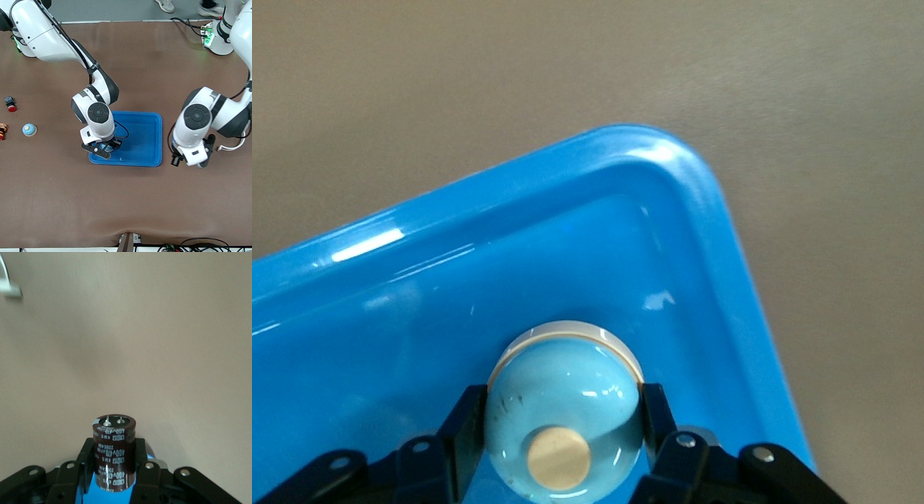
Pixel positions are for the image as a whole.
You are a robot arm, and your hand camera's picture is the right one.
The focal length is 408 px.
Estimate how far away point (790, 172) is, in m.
0.176
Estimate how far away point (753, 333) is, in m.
0.149
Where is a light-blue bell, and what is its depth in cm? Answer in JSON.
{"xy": [562, 404], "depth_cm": 12.8}
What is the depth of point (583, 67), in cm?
17.1
